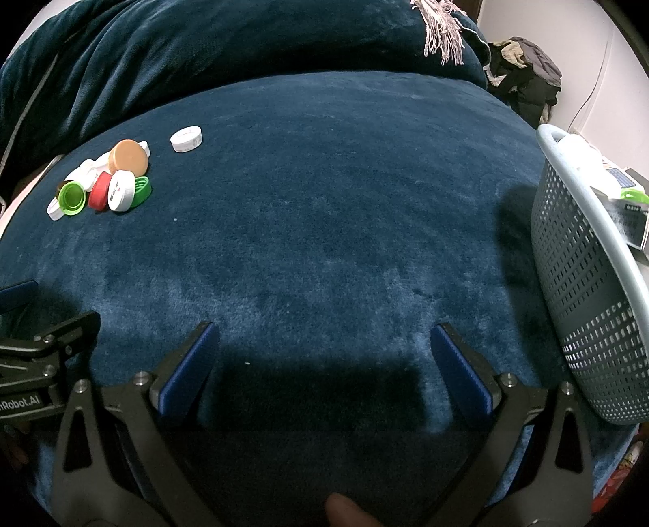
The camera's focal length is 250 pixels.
Seen from the camera, pixel (171, 237) lies at a depth of 12.8 centimeters.
Seen from the camera, pixel (423, 188) lies at a depth of 16.4 centimeters.
Looking through the camera, pixel (439, 123) is about 25.2 centimeters away.
The scene depth at pixel (277, 385) is 9.6 centimeters.
Looking through the camera, pixel (293, 331) is about 10.7 centimeters away.
The camera's distance to pixel (493, 205) comes out to 16.2 centimeters.
Measured from the camera, pixel (362, 114) is 24.1 centimeters away.
